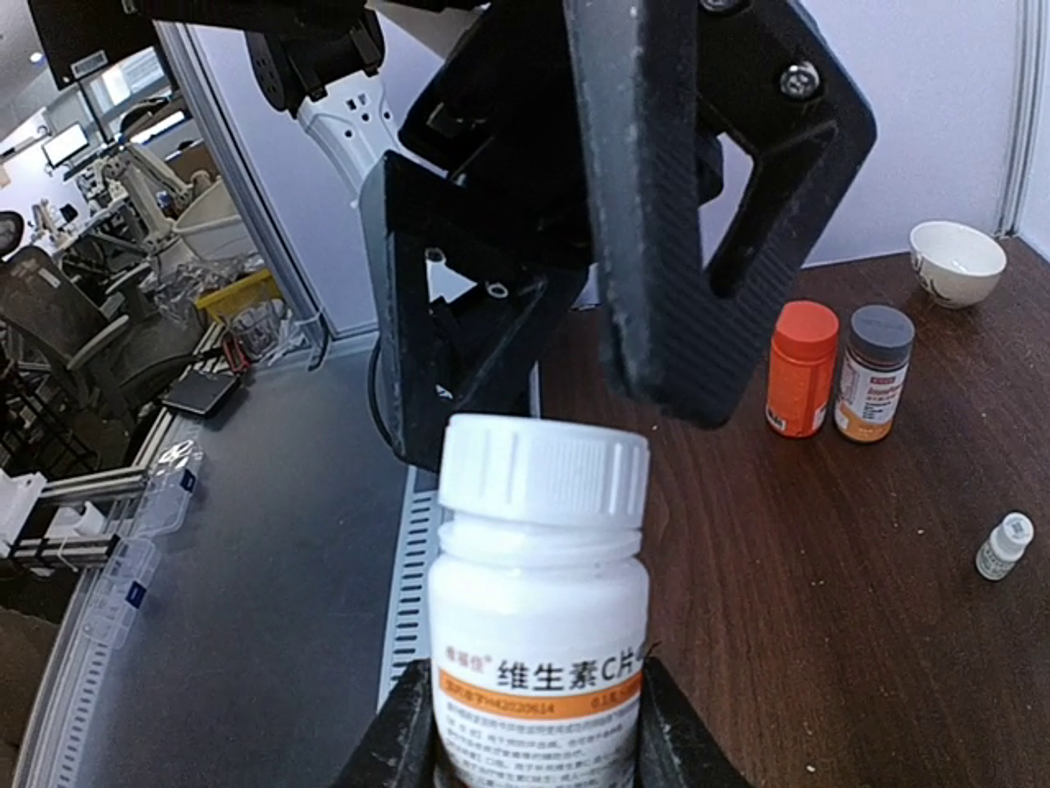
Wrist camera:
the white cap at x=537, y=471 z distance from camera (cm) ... 6.7
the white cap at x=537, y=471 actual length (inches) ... 1.1
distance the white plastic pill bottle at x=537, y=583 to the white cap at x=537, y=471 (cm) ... 1.4
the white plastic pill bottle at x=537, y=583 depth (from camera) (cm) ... 6.5
